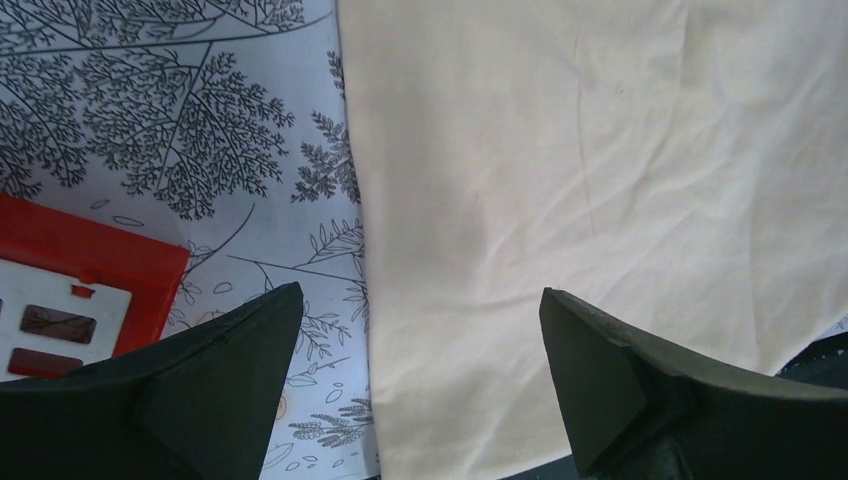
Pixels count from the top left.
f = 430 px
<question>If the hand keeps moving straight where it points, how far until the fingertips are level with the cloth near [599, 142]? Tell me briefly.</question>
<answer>Estimated 7.4 centimetres.</answer>
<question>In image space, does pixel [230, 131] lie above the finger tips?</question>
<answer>Yes.</answer>
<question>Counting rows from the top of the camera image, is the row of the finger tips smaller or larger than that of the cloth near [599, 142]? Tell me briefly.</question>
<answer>The row number is larger for the finger tips.</answer>
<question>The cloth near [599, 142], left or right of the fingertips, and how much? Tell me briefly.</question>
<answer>7.8 centimetres right or so.</answer>
